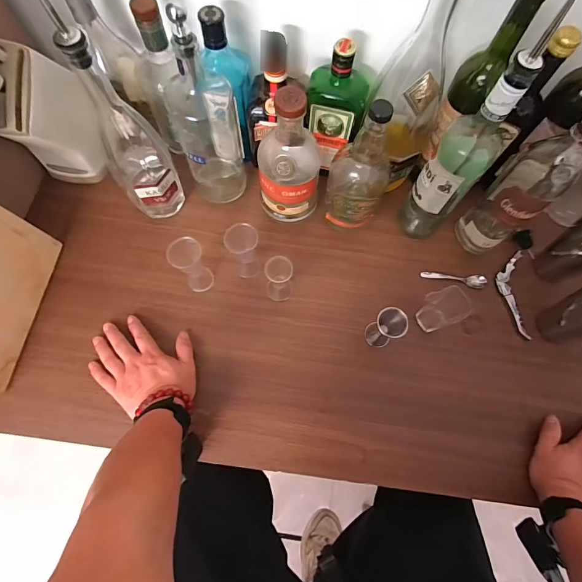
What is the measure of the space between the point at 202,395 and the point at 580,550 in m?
0.476

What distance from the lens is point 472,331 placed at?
56.9 cm

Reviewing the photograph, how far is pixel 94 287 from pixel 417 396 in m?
0.536

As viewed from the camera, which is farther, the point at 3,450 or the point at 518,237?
the point at 3,450

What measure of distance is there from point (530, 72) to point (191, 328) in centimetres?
52.3

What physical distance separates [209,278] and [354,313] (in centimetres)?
24.2

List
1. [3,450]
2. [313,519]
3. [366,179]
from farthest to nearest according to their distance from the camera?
[3,450]
[313,519]
[366,179]

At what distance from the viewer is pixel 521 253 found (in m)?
0.592

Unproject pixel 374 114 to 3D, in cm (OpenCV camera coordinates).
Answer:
(10.0, -20.8, 41.0)

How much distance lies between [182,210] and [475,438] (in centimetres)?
59.0

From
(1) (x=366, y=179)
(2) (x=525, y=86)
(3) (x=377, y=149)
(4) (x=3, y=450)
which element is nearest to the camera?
(2) (x=525, y=86)

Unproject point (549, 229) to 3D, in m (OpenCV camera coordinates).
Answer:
(0.478, -0.113, 0.625)

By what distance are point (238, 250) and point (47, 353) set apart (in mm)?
323

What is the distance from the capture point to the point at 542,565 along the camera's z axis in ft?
1.353

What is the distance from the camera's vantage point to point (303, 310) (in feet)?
1.851

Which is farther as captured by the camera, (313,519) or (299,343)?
(313,519)

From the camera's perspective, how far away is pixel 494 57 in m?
0.425

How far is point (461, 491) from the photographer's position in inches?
18.51

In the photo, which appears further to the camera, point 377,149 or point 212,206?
point 212,206

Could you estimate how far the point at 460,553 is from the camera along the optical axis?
1.580 feet

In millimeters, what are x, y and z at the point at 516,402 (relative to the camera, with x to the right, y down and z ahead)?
(344, 169, 517)

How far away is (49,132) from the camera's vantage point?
50.4 cm

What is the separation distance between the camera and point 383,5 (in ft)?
1.567
